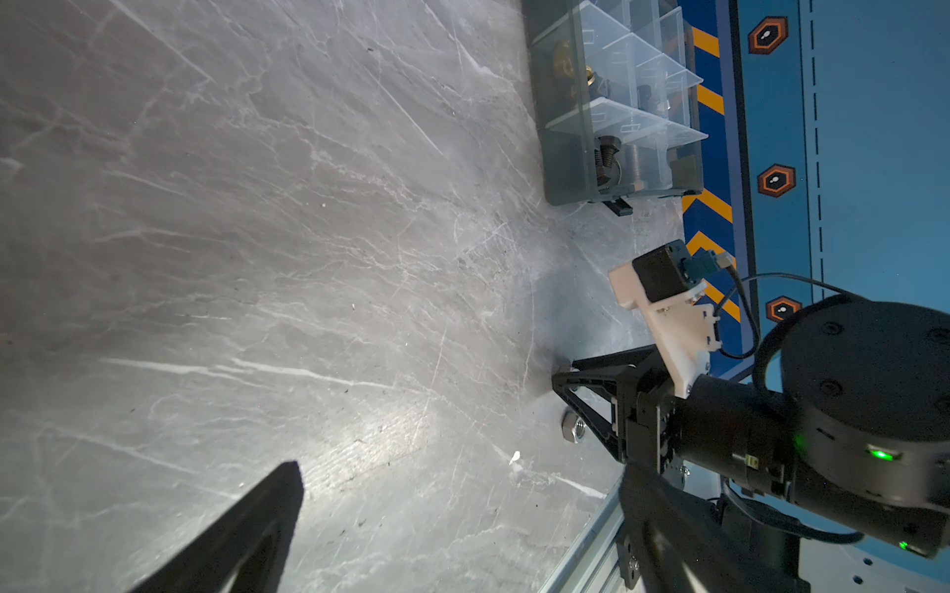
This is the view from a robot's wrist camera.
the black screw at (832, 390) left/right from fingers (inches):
right 6.3
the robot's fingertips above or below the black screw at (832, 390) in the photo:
below
